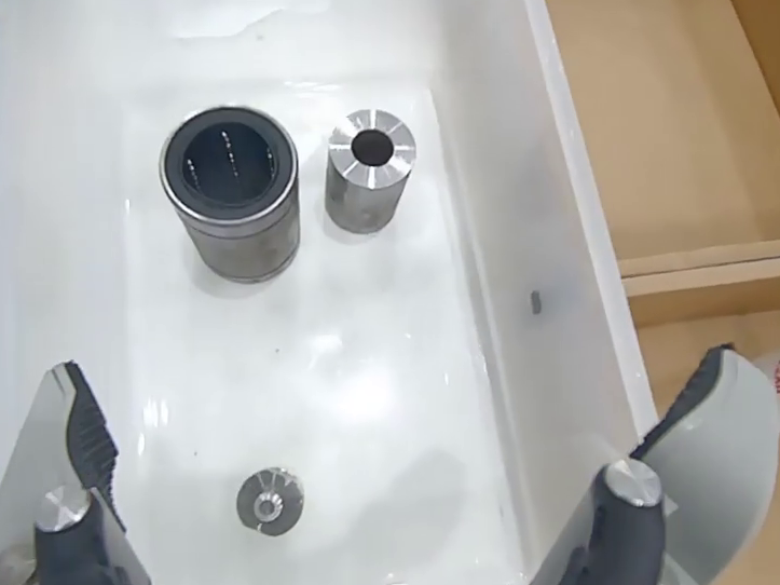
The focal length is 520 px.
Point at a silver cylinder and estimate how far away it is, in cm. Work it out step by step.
Pixel: (371, 150)
Opposite edges: (366, 232), (375, 109)
Size in the image = √((375 - 366)² + (232 - 109)²) = 123 px
Real size ≈ 5.7 cm
Distance = focal length · real size / size in the image = 520 · 5.7 / 123 = 24.1 cm
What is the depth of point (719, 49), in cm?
31.1
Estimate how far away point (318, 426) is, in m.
0.24
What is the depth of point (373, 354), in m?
0.25
